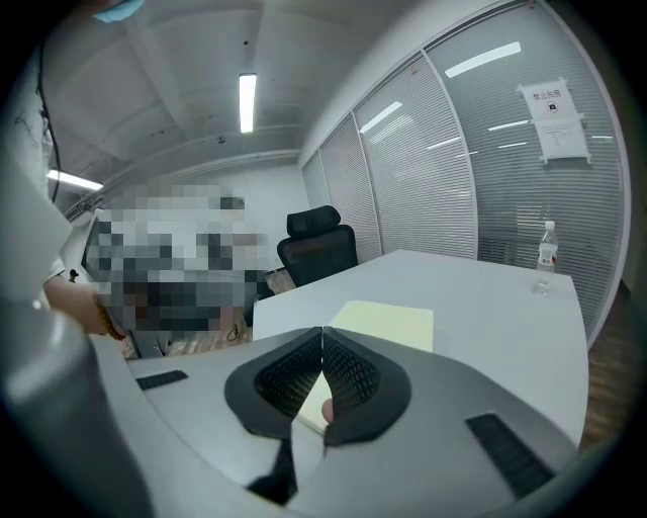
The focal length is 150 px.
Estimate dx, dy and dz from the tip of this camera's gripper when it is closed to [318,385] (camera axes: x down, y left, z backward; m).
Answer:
(0.164, 0.002, -0.103)

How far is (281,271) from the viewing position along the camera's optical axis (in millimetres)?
3774

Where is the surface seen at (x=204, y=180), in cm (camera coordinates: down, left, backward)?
(-174.2, 279.0, -281.8)

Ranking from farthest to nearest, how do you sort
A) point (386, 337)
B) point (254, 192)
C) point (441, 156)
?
point (254, 192) > point (441, 156) > point (386, 337)

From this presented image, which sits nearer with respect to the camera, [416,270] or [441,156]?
[416,270]

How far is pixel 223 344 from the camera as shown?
1.386m

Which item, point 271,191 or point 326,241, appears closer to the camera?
point 326,241

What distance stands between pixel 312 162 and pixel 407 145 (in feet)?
7.263

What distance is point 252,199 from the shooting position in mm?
3300

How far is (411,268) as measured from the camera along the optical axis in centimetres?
69.6

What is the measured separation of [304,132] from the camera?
9.001ft

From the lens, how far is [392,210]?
5.129 ft

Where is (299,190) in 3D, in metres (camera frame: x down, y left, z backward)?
(-1.638, 0.630, -3.678)

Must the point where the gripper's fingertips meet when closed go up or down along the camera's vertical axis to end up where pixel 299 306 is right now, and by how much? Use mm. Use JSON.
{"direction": "down", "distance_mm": 152}

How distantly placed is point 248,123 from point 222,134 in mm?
717

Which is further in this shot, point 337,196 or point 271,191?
point 271,191

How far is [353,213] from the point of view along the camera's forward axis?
7.261 ft

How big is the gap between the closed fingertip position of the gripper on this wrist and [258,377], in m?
0.061

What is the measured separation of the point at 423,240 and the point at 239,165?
157.20 inches

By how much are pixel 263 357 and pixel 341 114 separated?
8.520 feet

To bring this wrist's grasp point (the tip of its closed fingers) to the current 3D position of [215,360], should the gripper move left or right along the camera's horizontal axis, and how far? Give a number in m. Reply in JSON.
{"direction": "left", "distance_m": 0.040}

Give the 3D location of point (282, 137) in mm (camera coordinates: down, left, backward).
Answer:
(-2841, 1010, -3074)

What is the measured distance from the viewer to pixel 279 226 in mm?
3611

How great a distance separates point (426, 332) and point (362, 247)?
203.2cm

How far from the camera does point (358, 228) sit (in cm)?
221.3

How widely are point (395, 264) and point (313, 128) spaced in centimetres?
296.9

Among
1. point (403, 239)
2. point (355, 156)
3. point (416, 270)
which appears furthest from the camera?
point (355, 156)
